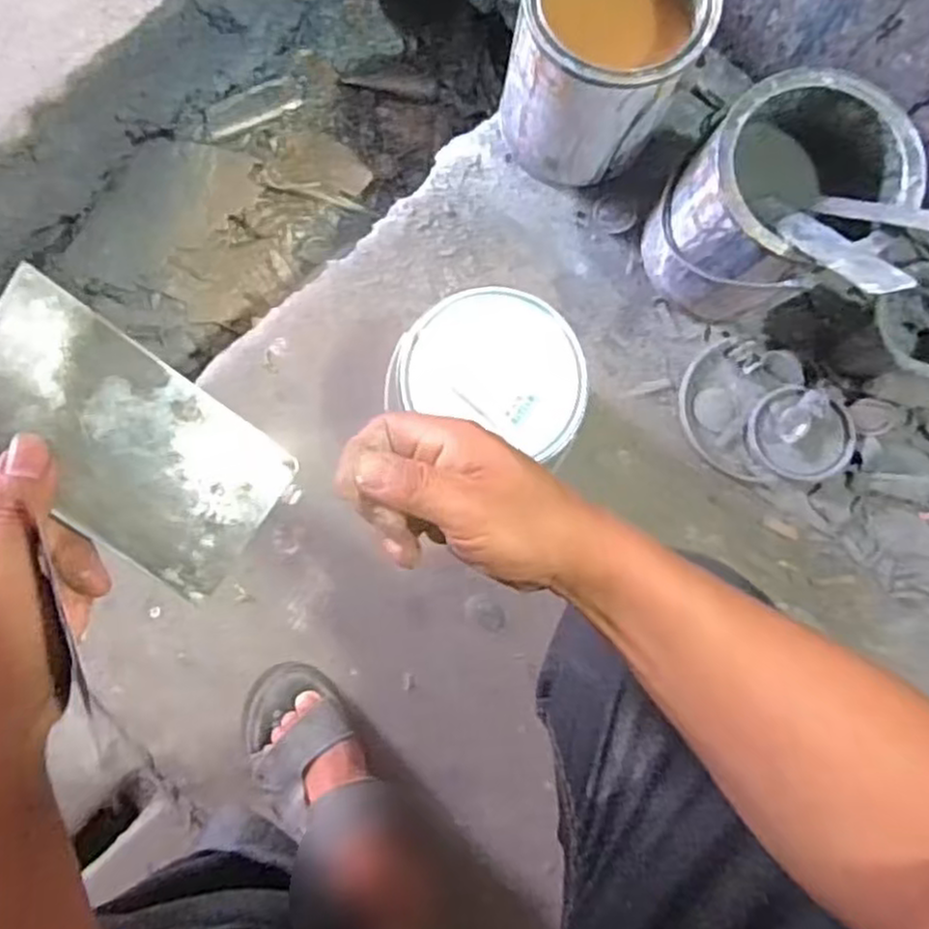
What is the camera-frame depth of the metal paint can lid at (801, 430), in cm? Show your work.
Edges: (744, 436), (857, 436)
True size across the line of sight ≈ 11.2 cm
Size in pixels = 857 − 744 = 113 px
Focal length ≈ 750 px
Distance = focal length × true size / size in pixels = 750 × 11.2 / 113 = 74.3 cm
